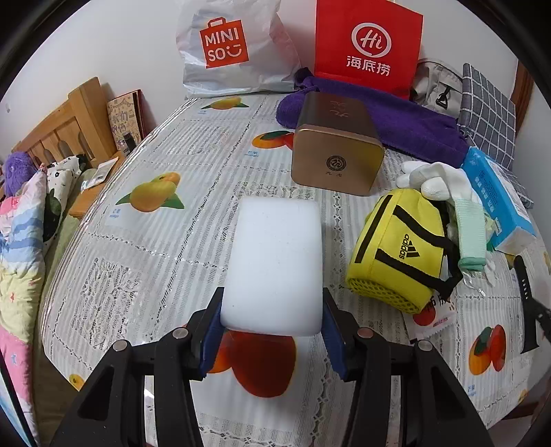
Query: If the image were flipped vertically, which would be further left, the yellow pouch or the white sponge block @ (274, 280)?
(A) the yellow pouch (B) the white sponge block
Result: B
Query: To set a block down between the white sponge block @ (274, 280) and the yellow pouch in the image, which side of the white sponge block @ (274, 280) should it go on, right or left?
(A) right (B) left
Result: A
